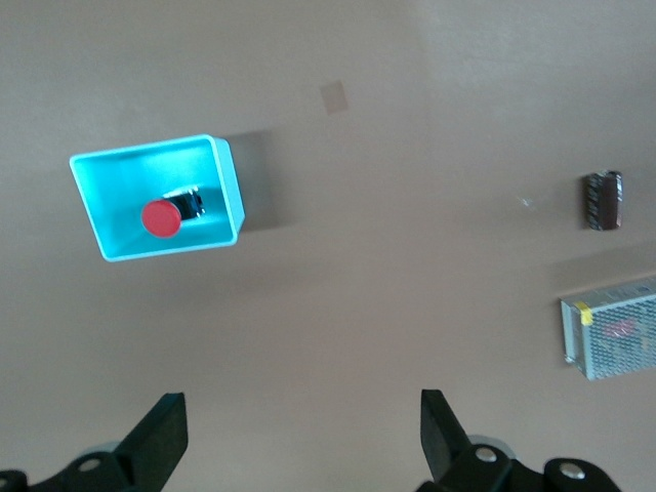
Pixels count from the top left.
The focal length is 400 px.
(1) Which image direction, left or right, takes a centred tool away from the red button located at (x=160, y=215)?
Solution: Right.
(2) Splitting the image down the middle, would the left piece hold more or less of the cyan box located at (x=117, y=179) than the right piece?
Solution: More.
